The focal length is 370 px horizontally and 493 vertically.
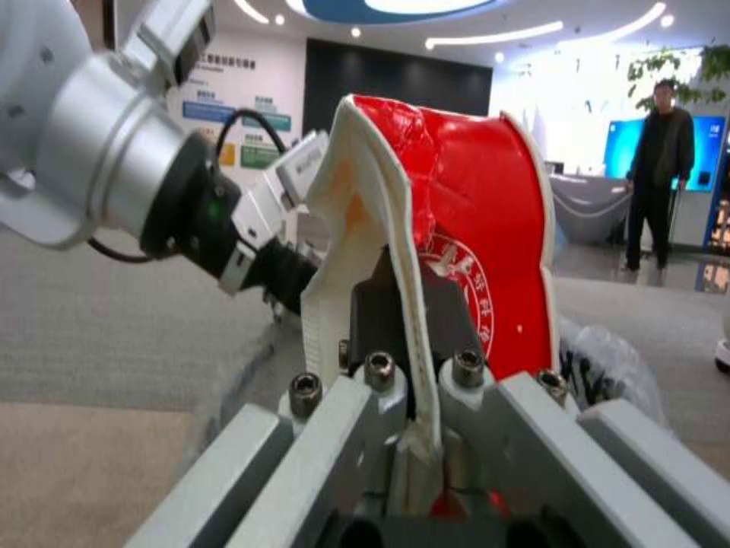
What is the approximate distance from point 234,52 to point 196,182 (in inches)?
234.96

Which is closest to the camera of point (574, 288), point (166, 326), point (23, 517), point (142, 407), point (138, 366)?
point (23, 517)

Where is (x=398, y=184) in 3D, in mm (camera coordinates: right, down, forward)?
(10, -22, 119)

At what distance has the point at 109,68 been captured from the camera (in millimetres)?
195

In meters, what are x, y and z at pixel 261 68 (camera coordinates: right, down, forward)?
(-1.546, -2.274, 5.391)

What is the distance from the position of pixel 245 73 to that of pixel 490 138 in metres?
5.968

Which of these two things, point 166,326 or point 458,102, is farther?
point 458,102

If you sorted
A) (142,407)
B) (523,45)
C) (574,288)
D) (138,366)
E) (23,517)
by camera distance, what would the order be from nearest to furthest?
(23,517) < (142,407) < (138,366) < (574,288) < (523,45)

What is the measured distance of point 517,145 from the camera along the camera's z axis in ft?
0.542

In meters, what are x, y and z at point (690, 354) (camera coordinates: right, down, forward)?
(1.401, 0.262, 1.560)

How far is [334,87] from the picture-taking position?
17.920ft

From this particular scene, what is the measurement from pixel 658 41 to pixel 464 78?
2.538m

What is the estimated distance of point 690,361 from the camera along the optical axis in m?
1.491

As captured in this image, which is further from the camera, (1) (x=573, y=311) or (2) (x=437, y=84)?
(2) (x=437, y=84)

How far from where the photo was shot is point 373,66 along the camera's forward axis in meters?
5.406

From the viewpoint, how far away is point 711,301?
8.185 feet

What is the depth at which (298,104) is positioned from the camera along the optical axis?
5.459 m

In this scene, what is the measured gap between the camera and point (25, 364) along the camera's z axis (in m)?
1.014

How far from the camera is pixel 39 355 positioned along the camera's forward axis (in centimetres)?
107.1

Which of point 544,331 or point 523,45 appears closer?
point 544,331

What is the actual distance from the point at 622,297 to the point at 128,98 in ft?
9.365

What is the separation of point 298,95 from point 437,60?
2.087m

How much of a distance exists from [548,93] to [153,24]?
19.926ft
